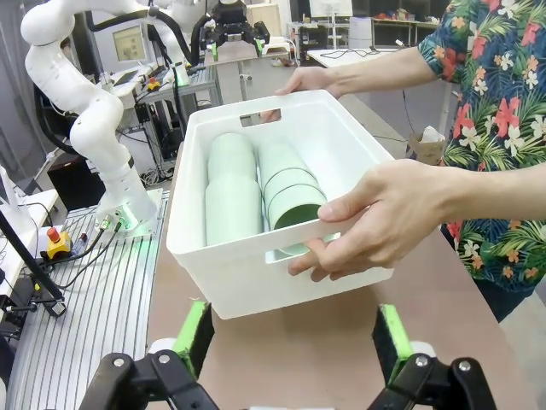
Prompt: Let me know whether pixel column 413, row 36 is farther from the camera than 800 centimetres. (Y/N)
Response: N

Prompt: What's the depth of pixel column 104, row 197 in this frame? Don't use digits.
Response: Eighty-nine centimetres

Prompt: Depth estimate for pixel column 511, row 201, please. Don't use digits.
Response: Twenty-three centimetres

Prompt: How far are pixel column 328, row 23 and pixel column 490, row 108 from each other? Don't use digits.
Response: Four hundred ninety-eight centimetres

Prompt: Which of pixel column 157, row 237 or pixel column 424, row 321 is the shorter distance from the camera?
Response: Pixel column 424, row 321

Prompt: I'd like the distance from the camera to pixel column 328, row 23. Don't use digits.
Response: Four hundred thirty-five centimetres

